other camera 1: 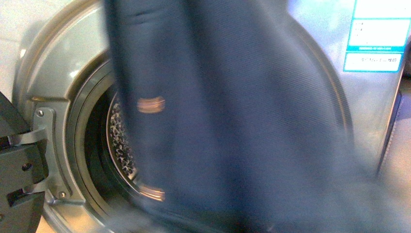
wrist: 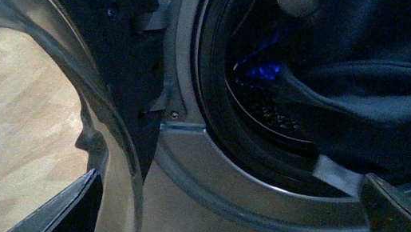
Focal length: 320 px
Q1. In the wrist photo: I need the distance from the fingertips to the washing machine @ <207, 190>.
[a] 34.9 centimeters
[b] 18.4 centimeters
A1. [a] 34.9 centimeters

